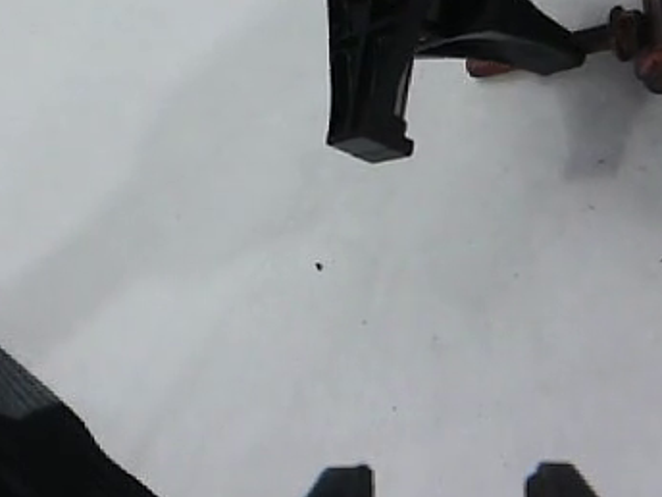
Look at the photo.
- pixel (485, 51) depth: 11.8 inches.
- pixel (599, 449) depth: 12.5 inches.
- distance between pixel (245, 85) and pixel (493, 382): 8.1 inches.
- pixel (305, 272) depth (from camera): 16.2 inches.
- nearer item, pixel (493, 382) vs pixel (245, 85): Pixel (493, 382).
- distance camera to pixel (358, 24): 10.8 inches.
- depth of pixel (337, 380): 15.2 inches.
